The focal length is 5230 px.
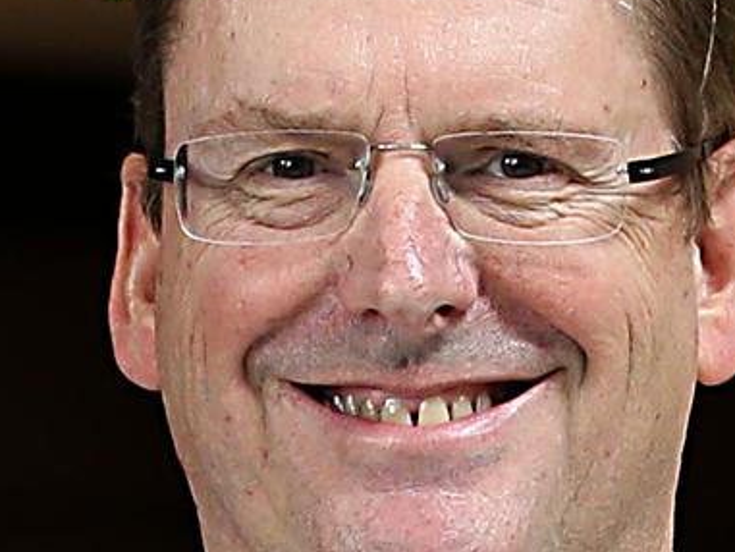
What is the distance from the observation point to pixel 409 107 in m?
3.28

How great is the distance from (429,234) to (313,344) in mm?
119

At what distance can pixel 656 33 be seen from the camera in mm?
3468

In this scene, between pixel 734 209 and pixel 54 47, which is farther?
pixel 54 47

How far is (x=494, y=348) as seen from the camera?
3280 mm

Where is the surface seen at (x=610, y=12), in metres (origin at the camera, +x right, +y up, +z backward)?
(0.16, 0.17, -3.41)

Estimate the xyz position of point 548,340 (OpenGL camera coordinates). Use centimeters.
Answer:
(11, -4, -330)

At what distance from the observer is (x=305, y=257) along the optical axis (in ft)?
10.8

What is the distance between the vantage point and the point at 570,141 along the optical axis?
3350 millimetres

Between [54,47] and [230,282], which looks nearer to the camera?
[230,282]

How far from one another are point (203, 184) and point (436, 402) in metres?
0.23

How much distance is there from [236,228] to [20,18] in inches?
84.6

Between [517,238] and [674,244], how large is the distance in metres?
0.21

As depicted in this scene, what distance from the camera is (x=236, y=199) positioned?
133 inches

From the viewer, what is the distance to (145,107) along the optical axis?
364 cm

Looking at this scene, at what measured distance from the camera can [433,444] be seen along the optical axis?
3290 millimetres

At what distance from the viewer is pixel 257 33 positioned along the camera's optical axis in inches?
133

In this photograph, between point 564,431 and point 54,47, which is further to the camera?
point 54,47

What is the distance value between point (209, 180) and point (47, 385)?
2.19 m

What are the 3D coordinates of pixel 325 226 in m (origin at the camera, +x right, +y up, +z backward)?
(-0.03, 0.03, -3.30)

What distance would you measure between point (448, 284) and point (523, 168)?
5.4 inches
